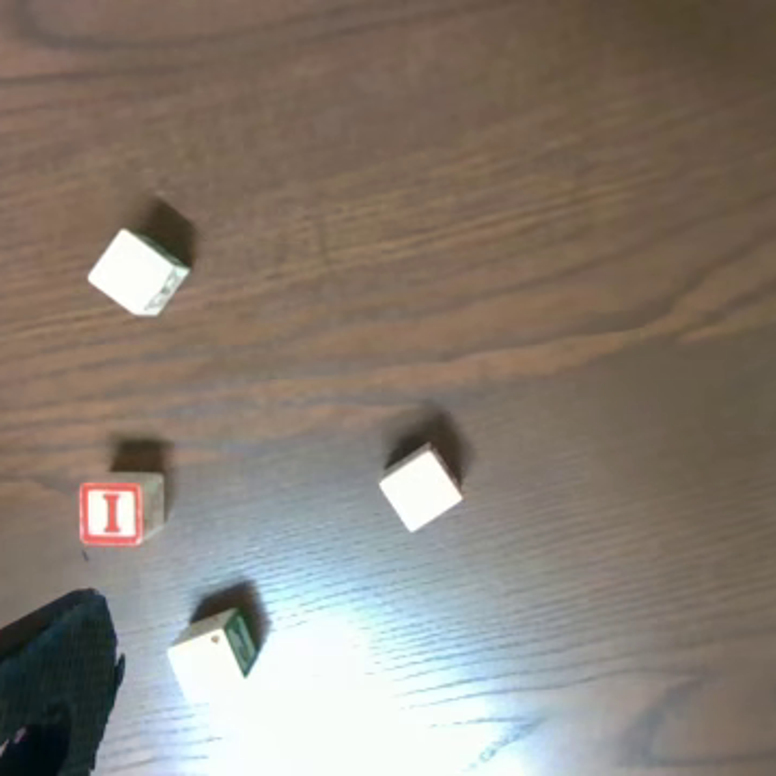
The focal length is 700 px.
Would sliding the pale block located at (419, 486) rightward in the image start closing the horizontal gap to the printed block located at (121, 507)?

No.

If a robot wrongly reported which side of the pale block located at (419, 486) the printed block located at (121, 507) is on, what did it report, left or right?

Right.

